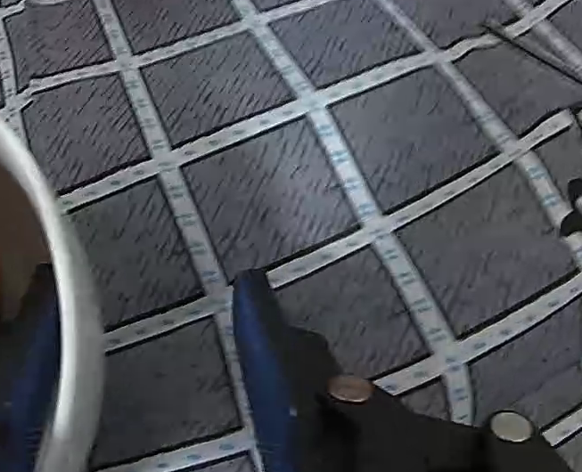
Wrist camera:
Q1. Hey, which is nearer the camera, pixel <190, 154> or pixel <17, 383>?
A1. pixel <17, 383>

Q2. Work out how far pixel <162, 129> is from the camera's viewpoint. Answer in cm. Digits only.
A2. 14.8

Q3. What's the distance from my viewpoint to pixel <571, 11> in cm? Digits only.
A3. 15.9

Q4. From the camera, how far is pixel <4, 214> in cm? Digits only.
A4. 10.5

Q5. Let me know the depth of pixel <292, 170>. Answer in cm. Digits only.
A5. 14.3

